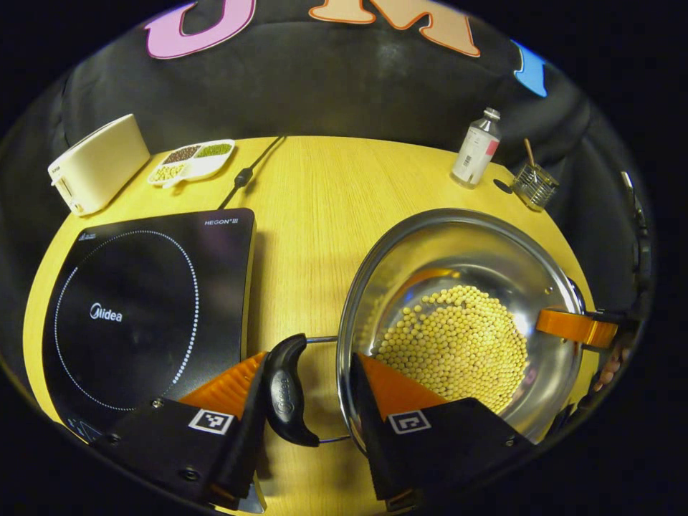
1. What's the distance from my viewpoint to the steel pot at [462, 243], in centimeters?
I'd say 19.7 centimeters.
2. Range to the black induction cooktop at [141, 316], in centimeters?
Maybe 12.1 centimeters.
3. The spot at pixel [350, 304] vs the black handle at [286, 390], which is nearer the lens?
It's the black handle at [286, 390].
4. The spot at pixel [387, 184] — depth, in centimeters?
Approximately 32.7 centimeters.
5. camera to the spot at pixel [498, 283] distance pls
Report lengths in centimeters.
It's about 20.9 centimeters away.
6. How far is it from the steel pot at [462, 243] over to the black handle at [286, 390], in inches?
It comes to 7.7 inches.
